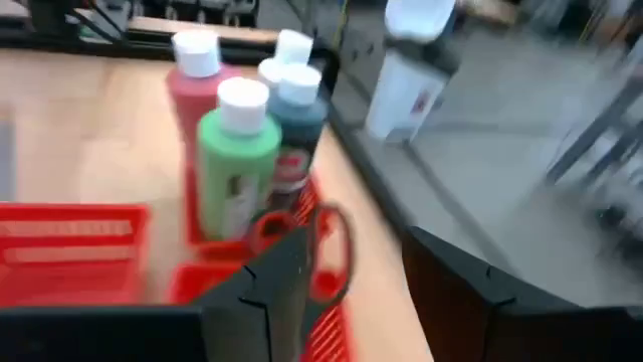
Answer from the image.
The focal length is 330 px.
Looking at this photo, what's the depth of the spot at [606, 125]? Roughly is fine. Answer in a sentence. The camera is separated from the spot at [606, 125] by 2.0 meters.
What's the depth to the spot at [592, 132]? Roughly is fine. Answer in a sentence. The spot at [592, 132] has a depth from the camera of 2.1 meters.
Who is nearer to the camera, the spot at [598, 146] or the spot at [143, 293]? Answer in a sentence. Of the two, the spot at [598, 146] and the spot at [143, 293], the one nearest the camera is the spot at [143, 293].
How far off is the spot at [255, 170] from whoever took this picture? Roughly is fine. Answer in a sentence. The range from the camera to the spot at [255, 170] is 0.2 meters.
what is distance of the spot at [341, 97] to the camera
Roughly is fine. Answer in a sentence. From the viewpoint of this photo, the spot at [341, 97] is 2.4 meters away.
Judging from the image, how far is the spot at [592, 132] from the spot at [143, 293]? Roughly is fine. Answer in a sentence. The actual distance between the spot at [592, 132] and the spot at [143, 293] is close to 2.7 meters.
